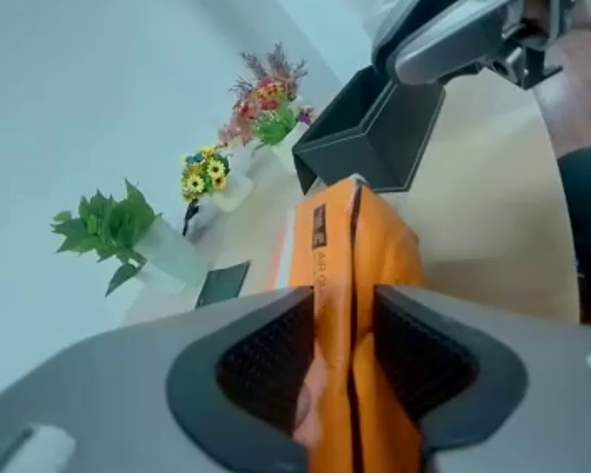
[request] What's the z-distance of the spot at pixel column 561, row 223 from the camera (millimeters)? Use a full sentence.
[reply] The spot at pixel column 561, row 223 appears at a camera distance of 122 mm.
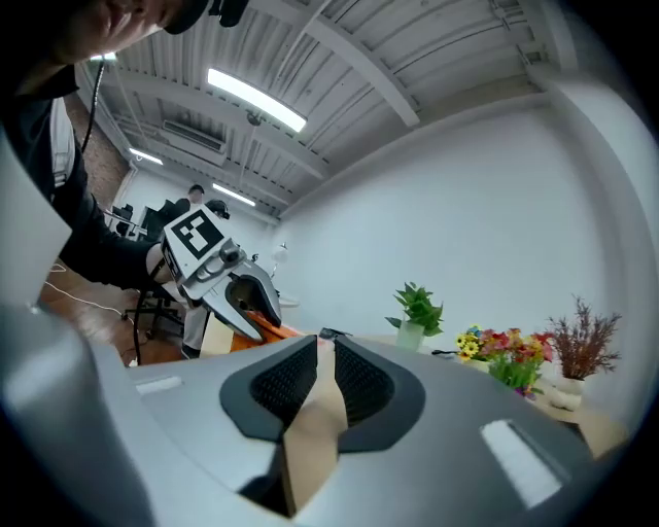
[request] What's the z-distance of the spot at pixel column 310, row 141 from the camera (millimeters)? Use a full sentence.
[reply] The spot at pixel column 310, row 141 appears at a camera distance of 2043 mm.
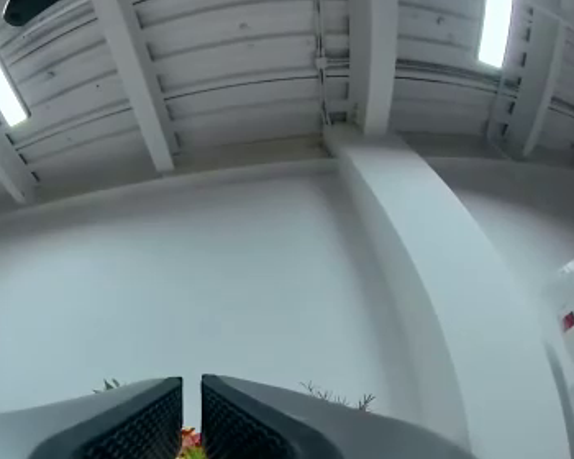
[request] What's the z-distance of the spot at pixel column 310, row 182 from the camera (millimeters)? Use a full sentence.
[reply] The spot at pixel column 310, row 182 appears at a camera distance of 1868 mm.
